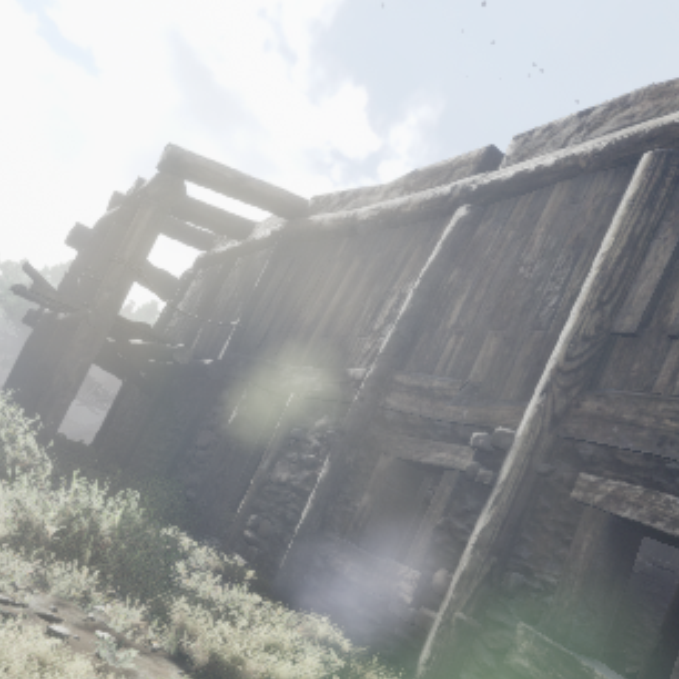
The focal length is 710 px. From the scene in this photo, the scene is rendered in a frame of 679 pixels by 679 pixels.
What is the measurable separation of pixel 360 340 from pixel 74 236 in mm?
10788

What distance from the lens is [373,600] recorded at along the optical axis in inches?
229

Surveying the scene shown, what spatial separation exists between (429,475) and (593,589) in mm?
12836

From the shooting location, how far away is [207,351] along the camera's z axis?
1284 centimetres

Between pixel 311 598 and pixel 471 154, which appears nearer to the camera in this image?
pixel 311 598

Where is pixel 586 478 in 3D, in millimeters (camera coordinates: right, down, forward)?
(1682, 969, 4789)

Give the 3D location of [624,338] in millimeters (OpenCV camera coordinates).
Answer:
(2087, 40, 5375)

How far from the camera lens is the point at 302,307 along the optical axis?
10433 mm

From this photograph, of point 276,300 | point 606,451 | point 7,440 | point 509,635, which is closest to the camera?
point 509,635

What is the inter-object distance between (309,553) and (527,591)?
2.76m

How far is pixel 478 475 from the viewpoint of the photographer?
18.4 feet

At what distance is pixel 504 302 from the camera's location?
22.1 ft

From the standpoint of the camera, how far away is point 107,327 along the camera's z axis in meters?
10.9

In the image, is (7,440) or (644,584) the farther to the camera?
(644,584)

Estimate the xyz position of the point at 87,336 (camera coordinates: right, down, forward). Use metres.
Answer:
(-3.78, 0.03, 10.72)

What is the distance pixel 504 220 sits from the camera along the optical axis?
7510mm

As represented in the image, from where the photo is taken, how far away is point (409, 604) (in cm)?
534

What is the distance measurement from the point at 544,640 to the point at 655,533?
38.4 inches

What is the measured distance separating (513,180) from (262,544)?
15.4 feet

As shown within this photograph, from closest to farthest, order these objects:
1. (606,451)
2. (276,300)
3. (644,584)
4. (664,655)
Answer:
1. (606,451)
2. (664,655)
3. (276,300)
4. (644,584)

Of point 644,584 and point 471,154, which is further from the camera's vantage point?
point 644,584

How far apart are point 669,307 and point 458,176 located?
13.2ft

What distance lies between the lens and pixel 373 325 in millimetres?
8483
